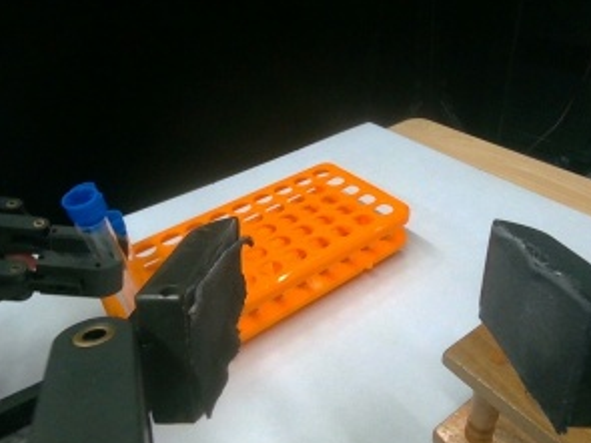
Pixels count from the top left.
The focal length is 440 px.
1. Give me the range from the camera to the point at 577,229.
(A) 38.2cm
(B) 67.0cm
A
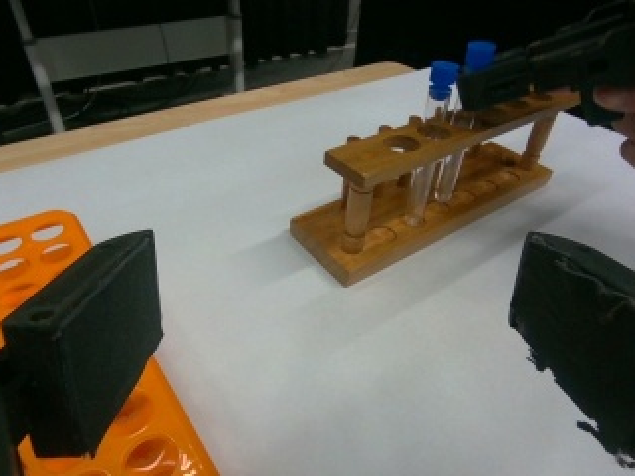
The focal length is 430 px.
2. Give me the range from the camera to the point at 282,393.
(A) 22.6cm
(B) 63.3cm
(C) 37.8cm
A
